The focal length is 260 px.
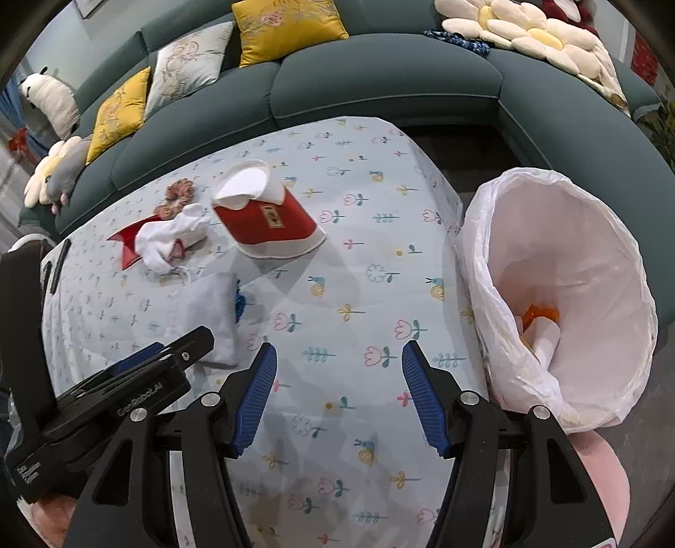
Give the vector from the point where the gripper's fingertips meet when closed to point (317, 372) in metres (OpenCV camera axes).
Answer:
(-0.018, 0.030, 0.058)

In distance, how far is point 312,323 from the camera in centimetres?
20.5

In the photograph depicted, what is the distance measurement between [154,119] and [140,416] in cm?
114.0

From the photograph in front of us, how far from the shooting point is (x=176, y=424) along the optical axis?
0.065 meters

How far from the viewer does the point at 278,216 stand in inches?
7.83

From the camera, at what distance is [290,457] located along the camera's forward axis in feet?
0.531

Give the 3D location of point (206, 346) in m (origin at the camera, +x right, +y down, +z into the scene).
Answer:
(-0.091, 0.044, 0.160)

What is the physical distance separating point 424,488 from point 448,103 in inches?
32.88

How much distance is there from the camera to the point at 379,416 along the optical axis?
166 millimetres

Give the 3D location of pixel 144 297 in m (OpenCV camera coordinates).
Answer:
(-0.237, 0.017, 0.254)

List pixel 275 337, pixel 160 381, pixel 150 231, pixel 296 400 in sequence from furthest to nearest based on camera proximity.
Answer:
pixel 150 231
pixel 275 337
pixel 296 400
pixel 160 381

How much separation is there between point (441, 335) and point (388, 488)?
0.121 m

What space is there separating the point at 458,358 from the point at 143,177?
3.383 feet

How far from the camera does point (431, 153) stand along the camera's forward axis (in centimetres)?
86.0

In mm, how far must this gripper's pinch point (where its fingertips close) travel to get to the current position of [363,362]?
62

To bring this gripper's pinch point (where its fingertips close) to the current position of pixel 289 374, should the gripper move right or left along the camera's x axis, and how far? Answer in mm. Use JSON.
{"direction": "left", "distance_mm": 39}

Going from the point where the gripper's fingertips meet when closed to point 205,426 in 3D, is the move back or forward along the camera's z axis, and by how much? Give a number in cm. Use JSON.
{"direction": "back", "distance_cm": 6.8}

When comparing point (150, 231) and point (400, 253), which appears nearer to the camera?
point (400, 253)

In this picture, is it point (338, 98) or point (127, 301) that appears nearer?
point (127, 301)

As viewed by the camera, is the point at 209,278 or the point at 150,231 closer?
the point at 209,278

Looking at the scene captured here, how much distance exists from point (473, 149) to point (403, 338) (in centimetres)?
99.6

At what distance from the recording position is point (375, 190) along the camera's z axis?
0.250 m

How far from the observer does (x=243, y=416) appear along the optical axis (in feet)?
0.237

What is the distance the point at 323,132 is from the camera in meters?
0.315

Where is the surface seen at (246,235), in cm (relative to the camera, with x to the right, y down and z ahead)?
(-8.1, -4.2, 21.5)

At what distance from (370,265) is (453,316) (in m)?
0.080

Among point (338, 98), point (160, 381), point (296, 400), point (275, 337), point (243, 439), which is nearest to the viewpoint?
point (243, 439)
